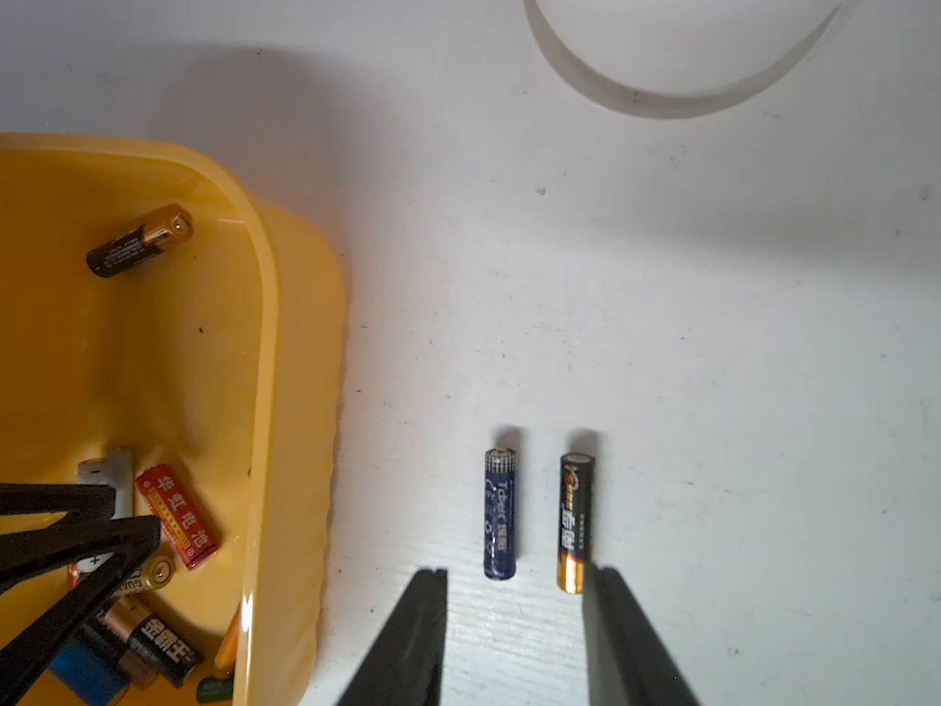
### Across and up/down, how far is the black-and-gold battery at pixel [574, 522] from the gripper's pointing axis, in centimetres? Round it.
Right by 3 cm and down by 6 cm

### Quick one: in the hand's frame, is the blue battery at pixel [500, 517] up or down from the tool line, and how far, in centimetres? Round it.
Down by 7 cm

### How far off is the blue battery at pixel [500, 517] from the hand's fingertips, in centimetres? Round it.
About 10 cm

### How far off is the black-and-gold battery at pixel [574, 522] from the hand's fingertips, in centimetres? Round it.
About 10 cm

